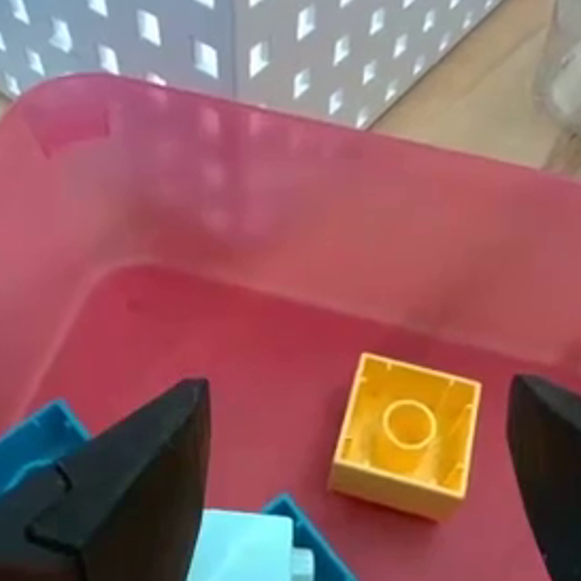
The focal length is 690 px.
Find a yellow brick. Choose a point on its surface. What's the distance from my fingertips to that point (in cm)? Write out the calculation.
Where the fingertips would meet: pixel (365, 404), depth ≈ 11.0 cm
Yellow brick: pixel (409, 435), depth ≈ 17.3 cm
Ahead = object depth − fingertip depth = 17.3 − 11.0 = 6.3 cm
Right of the fingertips ≈ 1.7 cm
Down from the fingertips ≈ 1.9 cm
Distance = √(ahead² + right² + down²) = √(6.3² + 1.7² + 1.9²) = 6.8 cm
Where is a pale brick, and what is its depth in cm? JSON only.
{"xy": [245, 575], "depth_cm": 11.5}
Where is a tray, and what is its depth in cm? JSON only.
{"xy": [252, 213], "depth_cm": 20.0}
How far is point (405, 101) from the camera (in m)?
0.277
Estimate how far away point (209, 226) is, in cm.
20.9
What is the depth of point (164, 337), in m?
0.209
